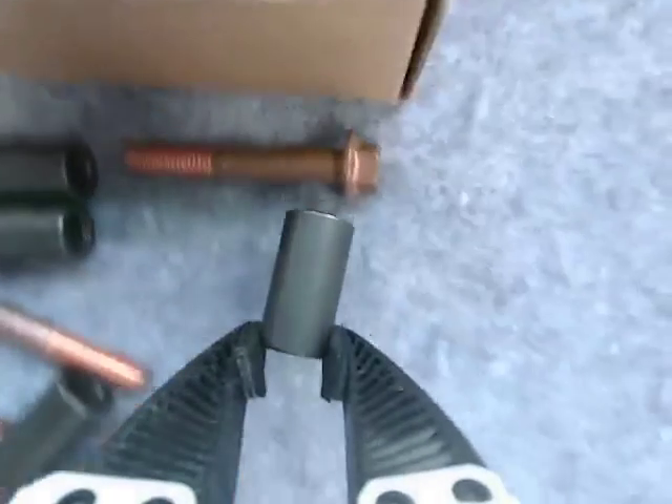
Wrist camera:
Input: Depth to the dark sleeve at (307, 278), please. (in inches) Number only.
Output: 4.5
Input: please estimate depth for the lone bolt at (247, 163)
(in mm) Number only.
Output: 136
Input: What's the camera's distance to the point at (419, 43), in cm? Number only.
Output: 10.7
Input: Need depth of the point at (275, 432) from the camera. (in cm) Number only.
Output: 14.7
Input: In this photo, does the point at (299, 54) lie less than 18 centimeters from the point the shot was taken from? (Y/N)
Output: Y
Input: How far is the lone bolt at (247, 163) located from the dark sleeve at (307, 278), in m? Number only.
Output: 0.043
